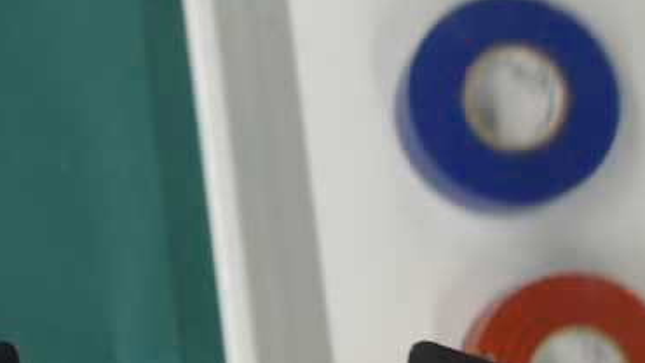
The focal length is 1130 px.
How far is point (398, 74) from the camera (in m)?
0.396
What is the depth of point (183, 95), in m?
0.385
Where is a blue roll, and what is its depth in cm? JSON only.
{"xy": [504, 173], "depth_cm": 38.0}
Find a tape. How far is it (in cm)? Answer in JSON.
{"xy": [616, 360], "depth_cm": 38.2}
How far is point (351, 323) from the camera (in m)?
0.389
